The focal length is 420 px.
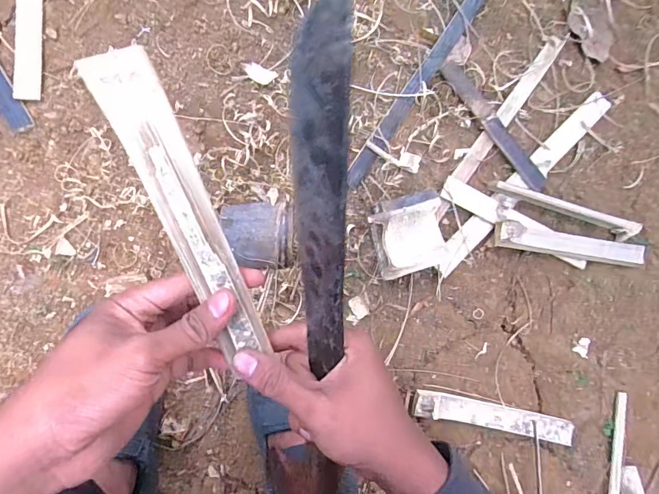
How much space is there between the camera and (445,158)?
56.2cm

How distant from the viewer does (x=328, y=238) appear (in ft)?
0.811

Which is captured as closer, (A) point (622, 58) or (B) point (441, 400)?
(B) point (441, 400)

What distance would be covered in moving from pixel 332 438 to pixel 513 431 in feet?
1.227

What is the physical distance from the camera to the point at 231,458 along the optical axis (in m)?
0.493

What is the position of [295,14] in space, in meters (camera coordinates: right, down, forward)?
(-0.046, -0.315, 0.564)

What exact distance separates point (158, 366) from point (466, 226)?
43.9 cm

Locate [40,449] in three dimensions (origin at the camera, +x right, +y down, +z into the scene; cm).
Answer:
(-13.4, 9.4, 19.4)

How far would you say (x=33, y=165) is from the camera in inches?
19.86

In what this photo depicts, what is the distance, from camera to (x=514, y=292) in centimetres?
55.4

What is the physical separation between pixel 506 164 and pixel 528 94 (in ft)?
0.349

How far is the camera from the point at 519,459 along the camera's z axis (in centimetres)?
53.4

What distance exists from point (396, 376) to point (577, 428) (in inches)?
9.71

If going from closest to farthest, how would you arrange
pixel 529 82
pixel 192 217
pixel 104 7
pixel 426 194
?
pixel 192 217 < pixel 426 194 < pixel 104 7 < pixel 529 82

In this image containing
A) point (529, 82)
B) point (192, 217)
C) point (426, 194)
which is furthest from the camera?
point (529, 82)

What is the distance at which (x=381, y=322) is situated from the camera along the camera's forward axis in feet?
1.765

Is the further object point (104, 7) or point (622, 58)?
point (622, 58)

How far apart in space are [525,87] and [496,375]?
0.400 metres

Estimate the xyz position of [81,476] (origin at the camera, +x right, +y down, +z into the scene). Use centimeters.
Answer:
(-12.8, 11.8, 21.6)

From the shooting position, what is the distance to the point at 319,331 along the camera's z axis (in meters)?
0.280

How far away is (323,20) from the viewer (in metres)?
0.201

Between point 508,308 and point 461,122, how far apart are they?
26.2cm
